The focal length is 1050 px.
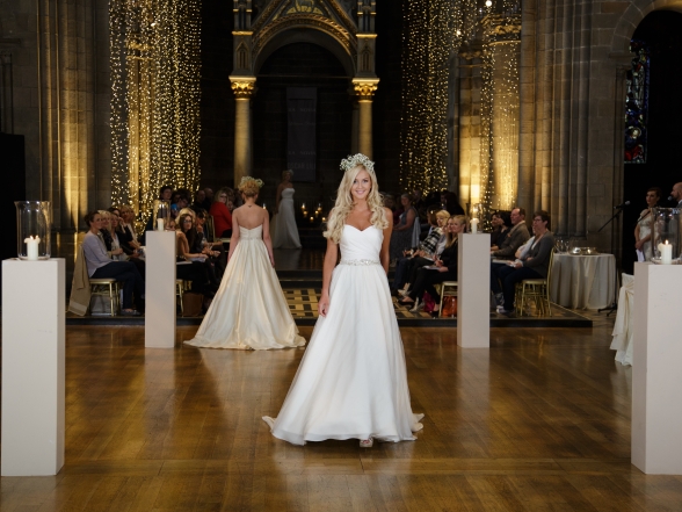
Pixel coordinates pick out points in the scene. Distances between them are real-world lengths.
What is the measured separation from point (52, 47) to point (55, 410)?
387 inches

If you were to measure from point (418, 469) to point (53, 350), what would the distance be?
6.51 feet

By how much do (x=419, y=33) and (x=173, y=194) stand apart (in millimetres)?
9177

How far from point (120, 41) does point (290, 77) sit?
957 cm

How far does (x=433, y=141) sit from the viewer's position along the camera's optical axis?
21.7 metres

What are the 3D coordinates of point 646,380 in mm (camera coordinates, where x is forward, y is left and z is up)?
(5481, -1596, -648)

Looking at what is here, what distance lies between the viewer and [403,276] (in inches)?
538

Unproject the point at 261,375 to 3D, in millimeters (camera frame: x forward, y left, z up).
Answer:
(8373, 631, -949)

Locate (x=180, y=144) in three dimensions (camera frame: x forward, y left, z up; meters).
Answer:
(21.18, 3.22, 2.23)

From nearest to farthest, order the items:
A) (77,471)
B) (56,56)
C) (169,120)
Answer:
(77,471) → (56,56) → (169,120)

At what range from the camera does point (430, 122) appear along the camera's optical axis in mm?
21799

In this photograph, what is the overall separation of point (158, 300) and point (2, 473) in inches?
181

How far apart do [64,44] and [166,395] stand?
27.1 feet

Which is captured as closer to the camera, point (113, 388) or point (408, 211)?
point (113, 388)

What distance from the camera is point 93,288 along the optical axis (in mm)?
11700

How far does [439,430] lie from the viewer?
21.2 feet

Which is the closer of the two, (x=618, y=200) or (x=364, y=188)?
(x=364, y=188)

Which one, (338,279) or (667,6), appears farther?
(667,6)

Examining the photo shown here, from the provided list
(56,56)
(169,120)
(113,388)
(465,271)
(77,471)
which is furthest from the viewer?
(169,120)

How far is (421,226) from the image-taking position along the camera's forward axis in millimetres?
18906

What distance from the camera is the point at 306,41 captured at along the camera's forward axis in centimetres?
2428

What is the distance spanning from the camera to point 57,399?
5.43 metres

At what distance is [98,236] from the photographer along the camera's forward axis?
11576 millimetres
